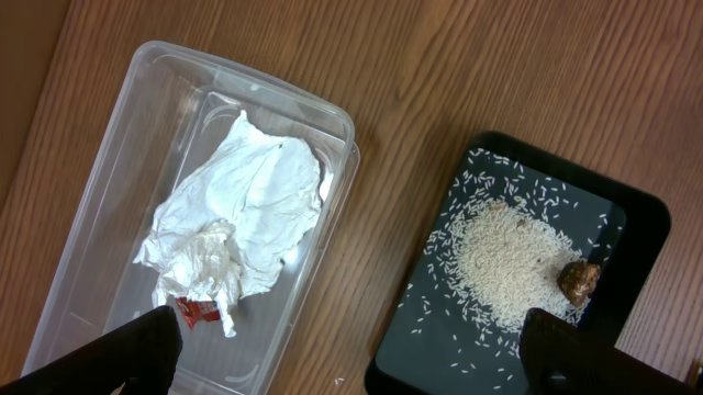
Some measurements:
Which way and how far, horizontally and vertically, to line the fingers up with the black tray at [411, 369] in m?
0.063 right, then 0.242 down
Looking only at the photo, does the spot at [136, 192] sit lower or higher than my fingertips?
higher
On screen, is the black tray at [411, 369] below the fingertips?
yes
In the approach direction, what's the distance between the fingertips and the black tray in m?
0.186
